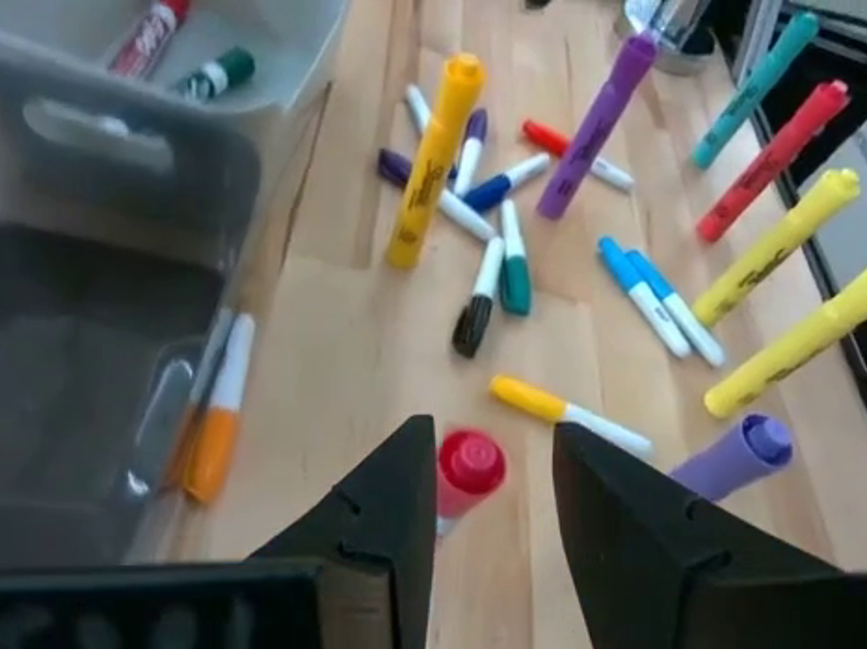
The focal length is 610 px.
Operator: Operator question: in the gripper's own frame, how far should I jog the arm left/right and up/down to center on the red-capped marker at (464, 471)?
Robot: left by 0.6 cm / down by 2.3 cm
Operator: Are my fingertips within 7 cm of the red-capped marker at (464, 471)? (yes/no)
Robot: yes
